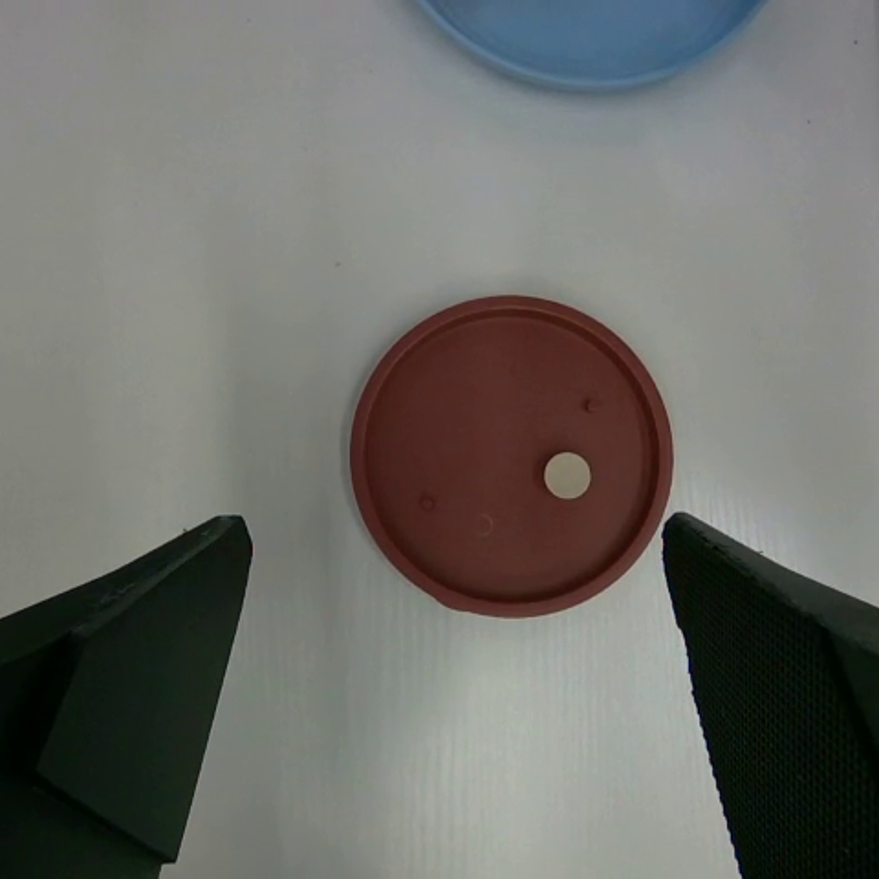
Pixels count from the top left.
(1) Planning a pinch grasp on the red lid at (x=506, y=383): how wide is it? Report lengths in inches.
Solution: 5.6
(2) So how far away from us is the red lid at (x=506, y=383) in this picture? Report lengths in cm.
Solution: 33.0
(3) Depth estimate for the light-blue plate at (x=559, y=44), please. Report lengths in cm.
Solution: 34.7
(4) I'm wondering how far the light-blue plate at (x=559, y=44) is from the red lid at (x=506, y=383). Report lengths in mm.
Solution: 171
